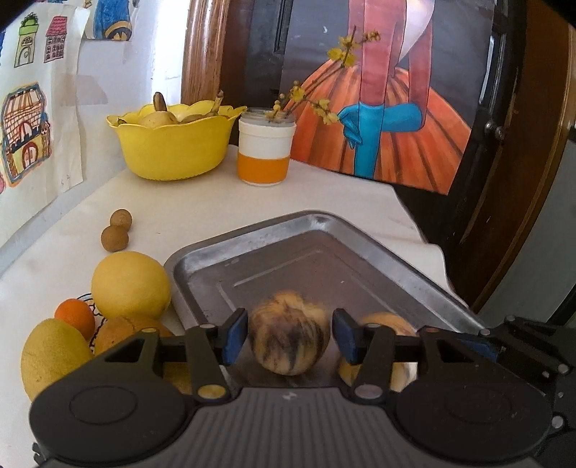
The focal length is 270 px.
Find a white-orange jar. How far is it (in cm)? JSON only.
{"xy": [264, 151], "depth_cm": 34.7}
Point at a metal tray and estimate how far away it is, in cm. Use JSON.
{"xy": [313, 248], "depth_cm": 27.1}
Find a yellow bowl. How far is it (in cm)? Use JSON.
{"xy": [172, 148], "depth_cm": 29.9}
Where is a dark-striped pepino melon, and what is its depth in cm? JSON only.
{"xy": [290, 342], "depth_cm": 12.8}
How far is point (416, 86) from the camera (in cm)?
57.0
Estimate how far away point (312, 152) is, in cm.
70.6
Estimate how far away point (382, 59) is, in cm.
53.3
